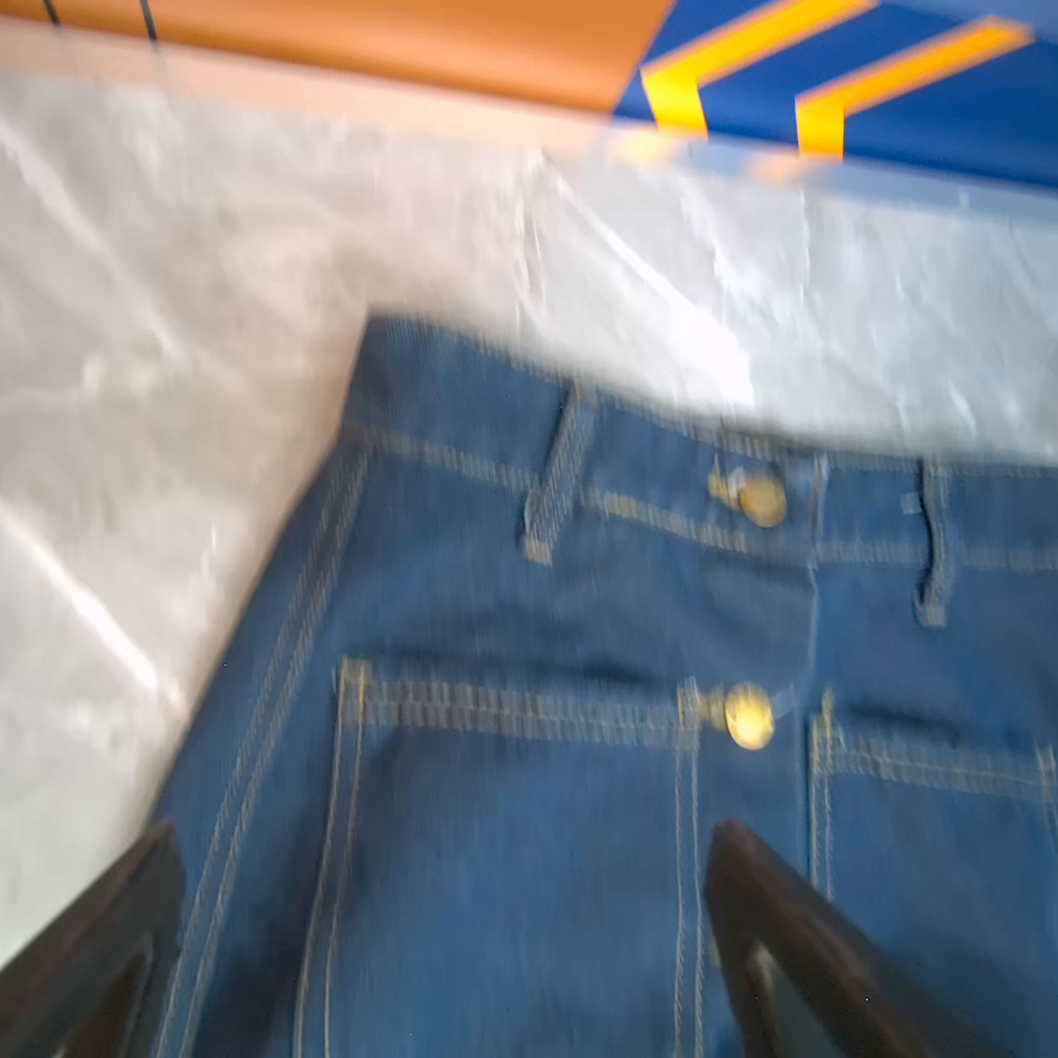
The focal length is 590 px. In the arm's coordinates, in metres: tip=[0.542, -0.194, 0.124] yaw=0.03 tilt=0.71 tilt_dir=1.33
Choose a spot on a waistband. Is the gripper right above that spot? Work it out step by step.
Waistband: at (450, 402)
Where the gripper would land: (375, 763)
Offset right in the picture: about 0.019 m
Offset up in the picture: about 0.105 m
Picture right, in the arm's axes = (cos(yaw), sin(yaw)) = (cos(0.03), sin(0.03)) = (1.000, 0.030)
Picture up, in the arm's axes = (-sin(yaw), cos(yaw)) = (-0.030, 1.000)
Move = offset right * picture right + offset up * picture up = 0.019 * (1.000, 0.030) + 0.105 * (-0.030, 1.000) = (0.016, 0.106) m
Target = tip + move = (0.542, -0.194) + (0.016, 0.106) = (0.558, -0.088) m
Length of the move = sqrt(0.016^2 + 0.106^2) = 0.107 m
Lined up (within 0.02 m)? 0.107 >= 0.02, so no
